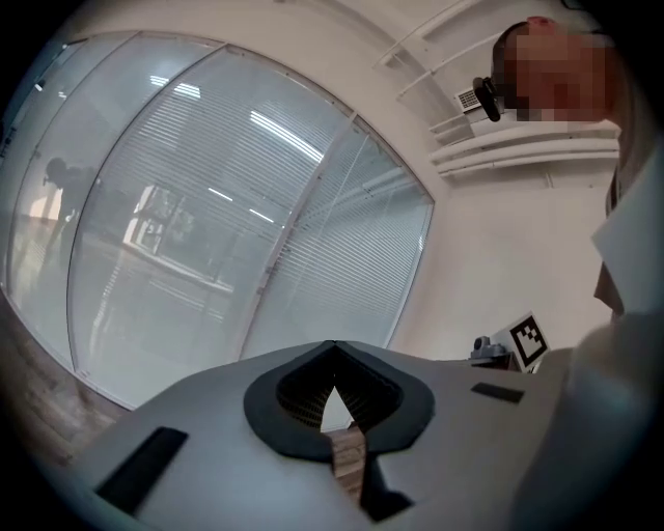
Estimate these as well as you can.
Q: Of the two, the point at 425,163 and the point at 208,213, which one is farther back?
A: point at 425,163
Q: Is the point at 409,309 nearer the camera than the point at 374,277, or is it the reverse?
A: point at 374,277
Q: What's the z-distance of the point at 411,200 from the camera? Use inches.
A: 47.2
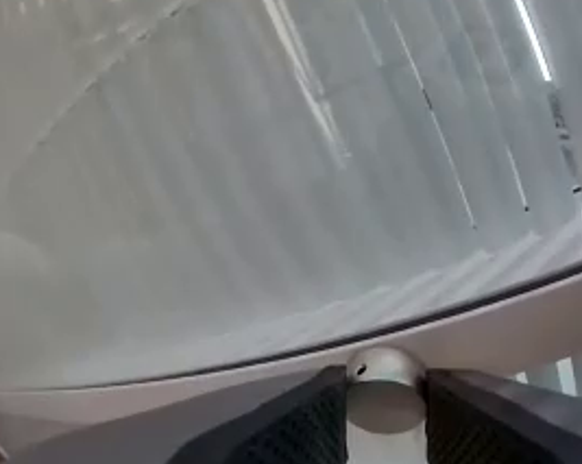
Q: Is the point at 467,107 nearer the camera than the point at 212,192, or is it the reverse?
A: point at 467,107
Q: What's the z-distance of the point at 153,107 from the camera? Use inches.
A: 5.6
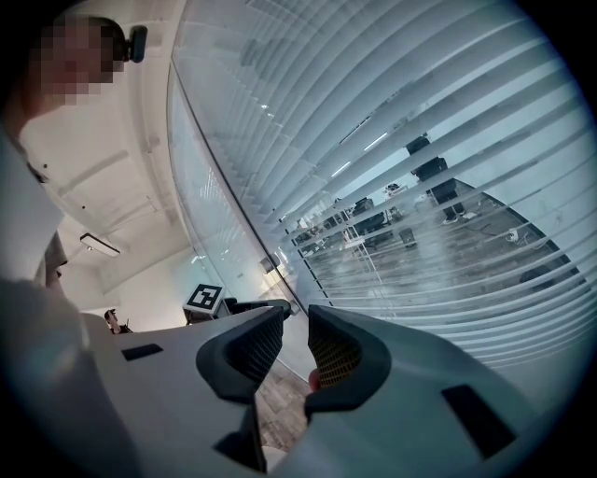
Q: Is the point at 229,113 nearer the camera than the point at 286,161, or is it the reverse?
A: point at 286,161
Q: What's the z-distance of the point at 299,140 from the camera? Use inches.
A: 5.8
